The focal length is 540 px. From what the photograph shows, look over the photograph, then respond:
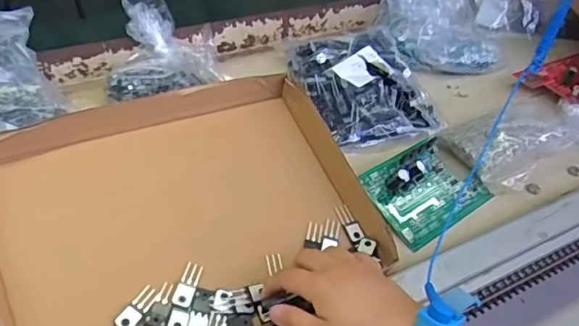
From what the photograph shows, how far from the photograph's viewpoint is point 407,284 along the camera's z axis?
47.0 centimetres

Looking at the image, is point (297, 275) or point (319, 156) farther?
point (319, 156)

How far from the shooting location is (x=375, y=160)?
648 mm

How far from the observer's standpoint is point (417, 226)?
1.776 feet

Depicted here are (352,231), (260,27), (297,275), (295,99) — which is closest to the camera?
(297,275)

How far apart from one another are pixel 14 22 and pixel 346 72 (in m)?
0.39

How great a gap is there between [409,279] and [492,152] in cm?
21.4

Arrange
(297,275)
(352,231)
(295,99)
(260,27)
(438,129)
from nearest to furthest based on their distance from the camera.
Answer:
(297,275) < (352,231) < (295,99) < (438,129) < (260,27)

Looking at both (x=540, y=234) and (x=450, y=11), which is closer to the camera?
(x=540, y=234)

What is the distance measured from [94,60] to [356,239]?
1.309 ft

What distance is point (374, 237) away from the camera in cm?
50.3

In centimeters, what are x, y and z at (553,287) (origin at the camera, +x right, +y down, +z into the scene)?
(30.1, 14.2, 60.1)

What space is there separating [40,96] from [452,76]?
53.5cm

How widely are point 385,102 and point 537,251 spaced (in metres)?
0.24

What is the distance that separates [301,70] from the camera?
700 mm

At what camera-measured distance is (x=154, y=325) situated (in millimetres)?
426

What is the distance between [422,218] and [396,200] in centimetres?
3.4

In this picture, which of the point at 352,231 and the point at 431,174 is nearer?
the point at 352,231

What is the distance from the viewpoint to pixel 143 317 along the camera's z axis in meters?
0.43

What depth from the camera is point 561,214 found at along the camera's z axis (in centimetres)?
55.4

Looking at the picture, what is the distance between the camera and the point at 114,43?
67.6cm

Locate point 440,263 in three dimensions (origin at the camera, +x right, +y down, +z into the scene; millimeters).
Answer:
(139, 93, 492)

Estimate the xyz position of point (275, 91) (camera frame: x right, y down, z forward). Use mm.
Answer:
(-14, -75, 571)
